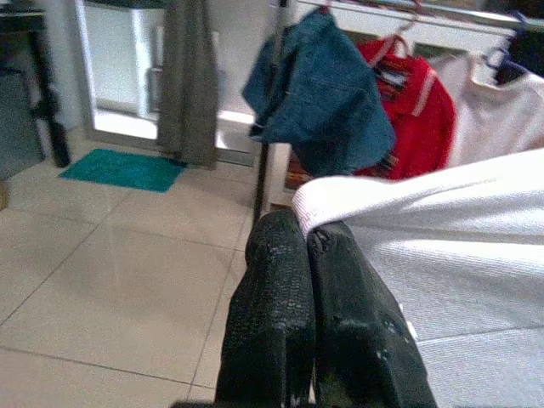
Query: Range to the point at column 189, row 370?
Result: 89.8 cm
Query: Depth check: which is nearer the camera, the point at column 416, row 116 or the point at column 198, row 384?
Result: the point at column 416, row 116
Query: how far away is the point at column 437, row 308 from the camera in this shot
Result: 11.0 cm
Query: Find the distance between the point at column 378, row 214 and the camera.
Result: 9.4 cm
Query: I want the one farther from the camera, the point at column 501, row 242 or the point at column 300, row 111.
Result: the point at column 300, row 111
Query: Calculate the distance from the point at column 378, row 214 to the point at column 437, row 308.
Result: 4.2 cm
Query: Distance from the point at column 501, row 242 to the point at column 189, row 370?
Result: 94.6 cm
